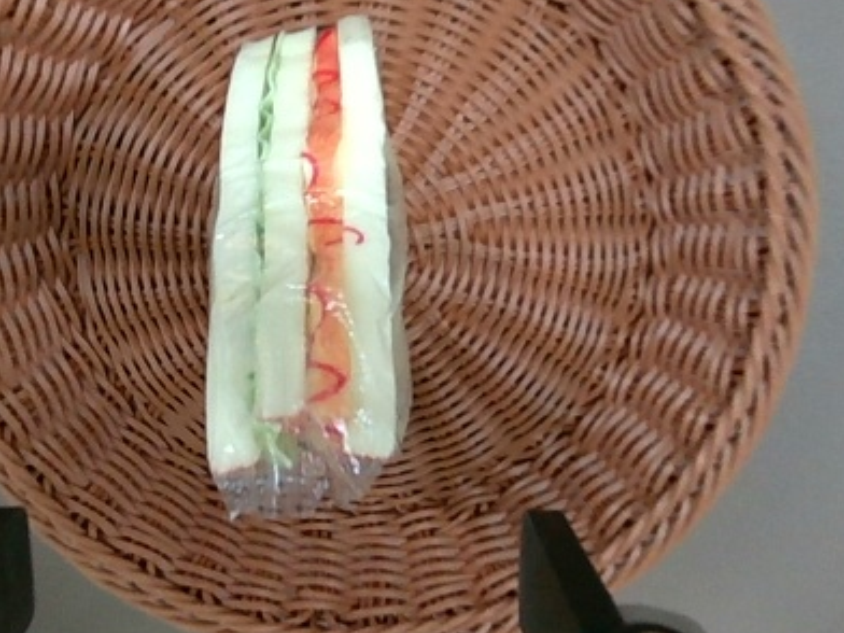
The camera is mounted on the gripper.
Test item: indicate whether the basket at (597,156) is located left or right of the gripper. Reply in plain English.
Right for the basket.

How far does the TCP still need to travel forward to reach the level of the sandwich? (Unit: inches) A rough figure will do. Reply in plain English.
The sandwich is 3 inches ahead.

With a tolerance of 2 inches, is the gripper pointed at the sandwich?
yes

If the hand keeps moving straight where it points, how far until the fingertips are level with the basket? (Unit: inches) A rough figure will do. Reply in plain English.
Approx. 6 inches.

